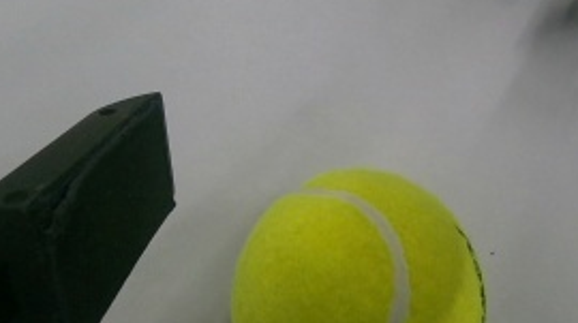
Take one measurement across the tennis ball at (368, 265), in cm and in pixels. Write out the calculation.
Physical span ≈ 5.7 cm
Edges: (238, 265), (476, 265)
Span in the image = 476 - 238 = 238 px
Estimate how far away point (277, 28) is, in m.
0.209
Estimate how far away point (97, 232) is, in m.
0.070
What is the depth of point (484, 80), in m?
0.226
